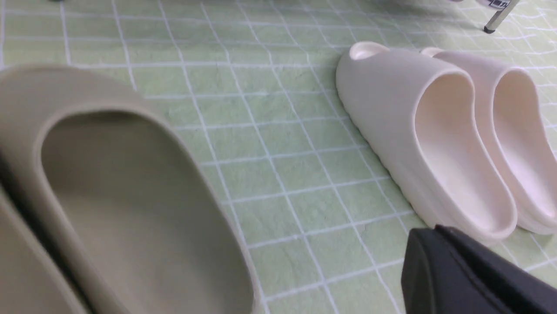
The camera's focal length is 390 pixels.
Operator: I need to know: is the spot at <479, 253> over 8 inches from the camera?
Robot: no
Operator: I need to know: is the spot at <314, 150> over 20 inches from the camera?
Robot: no
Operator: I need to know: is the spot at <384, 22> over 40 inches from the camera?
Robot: no
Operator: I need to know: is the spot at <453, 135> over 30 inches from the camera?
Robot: no
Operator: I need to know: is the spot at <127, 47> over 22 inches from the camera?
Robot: no
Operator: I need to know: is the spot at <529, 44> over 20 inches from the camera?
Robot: yes
